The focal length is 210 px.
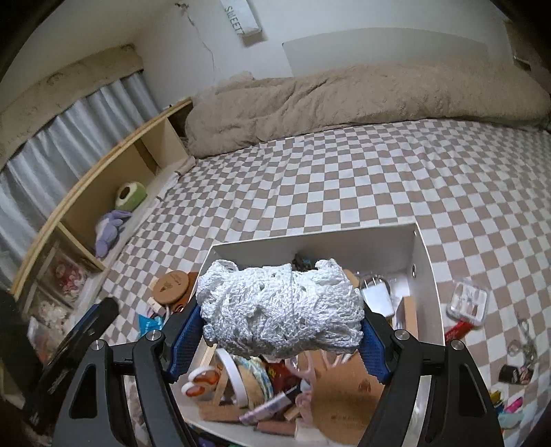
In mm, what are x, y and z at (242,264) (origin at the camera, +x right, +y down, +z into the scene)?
(-59, 47, 345)

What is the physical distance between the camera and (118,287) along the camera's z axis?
0.50 m

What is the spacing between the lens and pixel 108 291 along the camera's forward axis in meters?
0.50

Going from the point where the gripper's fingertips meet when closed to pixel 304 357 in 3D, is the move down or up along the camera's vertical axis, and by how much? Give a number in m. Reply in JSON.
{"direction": "down", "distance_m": 0.108}

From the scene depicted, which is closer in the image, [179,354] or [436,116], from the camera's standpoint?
[179,354]

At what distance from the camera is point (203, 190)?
709 mm

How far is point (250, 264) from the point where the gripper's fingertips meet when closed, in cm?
21.7

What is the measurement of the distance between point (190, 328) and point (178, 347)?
1.3 centimetres

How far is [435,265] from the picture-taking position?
28.1 centimetres

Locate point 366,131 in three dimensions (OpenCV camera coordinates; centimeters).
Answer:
(31.0, -36.8, 63.4)

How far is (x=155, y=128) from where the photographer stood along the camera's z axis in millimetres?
840

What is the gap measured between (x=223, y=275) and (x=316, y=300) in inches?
1.73

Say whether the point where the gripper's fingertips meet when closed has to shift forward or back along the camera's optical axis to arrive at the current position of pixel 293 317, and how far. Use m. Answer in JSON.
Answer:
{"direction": "back", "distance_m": 0.054}

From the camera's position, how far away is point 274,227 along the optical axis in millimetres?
481

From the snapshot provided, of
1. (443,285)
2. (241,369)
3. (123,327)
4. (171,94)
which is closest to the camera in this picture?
(241,369)

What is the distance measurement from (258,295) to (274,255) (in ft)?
0.76

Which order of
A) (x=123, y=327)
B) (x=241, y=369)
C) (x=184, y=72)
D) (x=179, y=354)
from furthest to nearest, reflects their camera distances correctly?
1. (x=184, y=72)
2. (x=123, y=327)
3. (x=241, y=369)
4. (x=179, y=354)

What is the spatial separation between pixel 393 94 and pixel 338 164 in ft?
1.34

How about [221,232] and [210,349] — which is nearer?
[210,349]

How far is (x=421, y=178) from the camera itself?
0.41 meters

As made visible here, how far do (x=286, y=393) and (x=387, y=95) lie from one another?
34.64 inches

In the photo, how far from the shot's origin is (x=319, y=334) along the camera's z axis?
7.5 cm

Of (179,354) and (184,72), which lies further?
(184,72)

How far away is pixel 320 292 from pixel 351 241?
19.9 centimetres

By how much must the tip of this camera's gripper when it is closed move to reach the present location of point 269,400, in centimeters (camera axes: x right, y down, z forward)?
(-1.0, 14.8, 5.7)

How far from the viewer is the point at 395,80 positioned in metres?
0.54

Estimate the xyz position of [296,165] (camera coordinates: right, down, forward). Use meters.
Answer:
(0.057, -0.211, 0.612)
